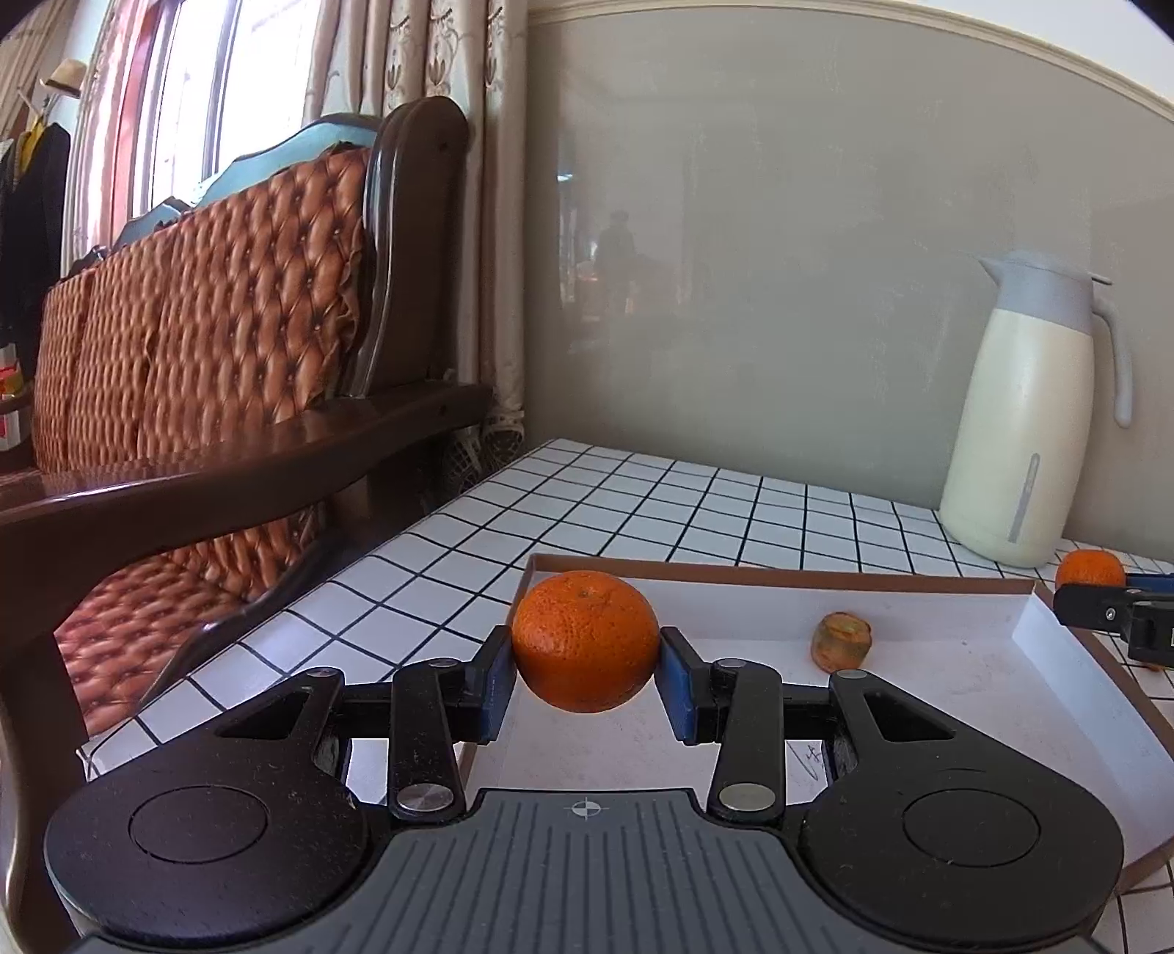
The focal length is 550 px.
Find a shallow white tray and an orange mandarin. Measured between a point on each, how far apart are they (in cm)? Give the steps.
Shallow white tray: pixel (1028, 632), depth ≈ 26.6 cm
Orange mandarin: pixel (585, 641), depth ≈ 12.6 cm
Difference across the image ≈ 29.3 cm
Depth difference = 26.6 - 12.6 = 14.0 cm
Total distance = sqrt(difference across the image^2 + depth difference^2) = sqrt(29.3^2 + 14.0^2) = 32.5 cm
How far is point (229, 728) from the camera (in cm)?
6.9
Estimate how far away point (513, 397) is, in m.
0.642
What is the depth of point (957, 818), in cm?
4.8
